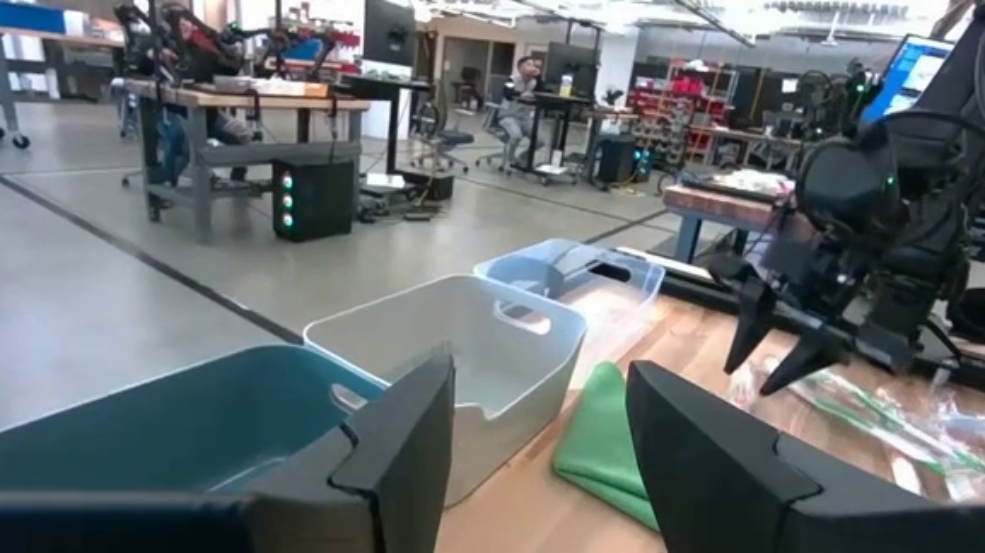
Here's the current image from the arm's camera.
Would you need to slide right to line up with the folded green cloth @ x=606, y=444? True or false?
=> true
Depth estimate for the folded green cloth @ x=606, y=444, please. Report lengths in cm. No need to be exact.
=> 40 centimeters
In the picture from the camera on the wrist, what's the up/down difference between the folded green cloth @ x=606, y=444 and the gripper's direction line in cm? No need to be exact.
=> down 18 centimeters
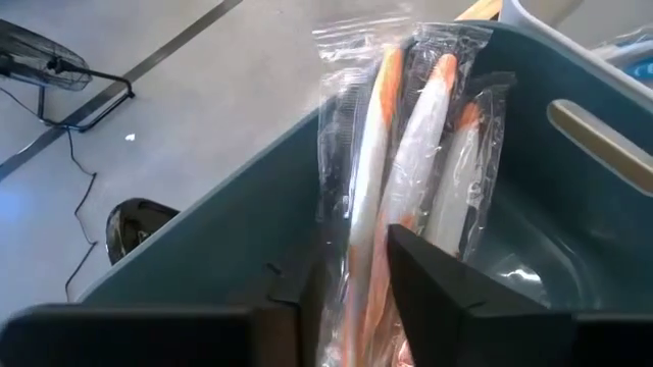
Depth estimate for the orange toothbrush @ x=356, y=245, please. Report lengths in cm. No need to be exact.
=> 12 centimeters
